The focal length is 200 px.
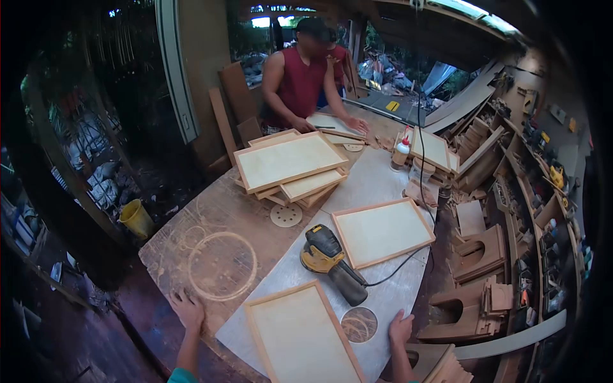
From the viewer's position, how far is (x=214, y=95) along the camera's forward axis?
149.0 cm

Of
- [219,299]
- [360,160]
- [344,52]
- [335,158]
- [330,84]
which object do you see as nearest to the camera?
[219,299]

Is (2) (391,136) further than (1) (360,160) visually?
Yes

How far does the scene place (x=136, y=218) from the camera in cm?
141.6

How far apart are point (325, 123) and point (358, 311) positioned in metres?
1.032

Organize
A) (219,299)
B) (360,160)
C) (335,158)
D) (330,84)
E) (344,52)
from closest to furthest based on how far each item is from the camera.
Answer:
(219,299)
(335,158)
(360,160)
(330,84)
(344,52)

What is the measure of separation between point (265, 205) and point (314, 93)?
2.789ft

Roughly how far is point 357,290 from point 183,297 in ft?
1.760

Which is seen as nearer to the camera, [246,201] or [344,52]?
[246,201]

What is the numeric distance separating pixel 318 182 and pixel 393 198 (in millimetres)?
384

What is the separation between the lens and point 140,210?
4.556 feet

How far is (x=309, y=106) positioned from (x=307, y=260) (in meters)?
0.990

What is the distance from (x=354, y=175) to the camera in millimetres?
909

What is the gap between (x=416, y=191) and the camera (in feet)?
2.658

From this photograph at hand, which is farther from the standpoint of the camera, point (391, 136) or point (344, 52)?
point (344, 52)

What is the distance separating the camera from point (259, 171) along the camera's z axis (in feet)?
2.201

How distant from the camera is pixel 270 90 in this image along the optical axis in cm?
101.8

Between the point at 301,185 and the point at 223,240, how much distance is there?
0.347 m

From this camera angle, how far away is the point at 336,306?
20.85 inches

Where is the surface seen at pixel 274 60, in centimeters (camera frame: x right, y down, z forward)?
(-14.2, -81.5, 92.2)

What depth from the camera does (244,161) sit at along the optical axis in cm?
71.1

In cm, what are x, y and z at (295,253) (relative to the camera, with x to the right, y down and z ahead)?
(-1.2, 17.3, 64.3)

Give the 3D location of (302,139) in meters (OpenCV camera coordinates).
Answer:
(0.017, -0.261, 0.812)
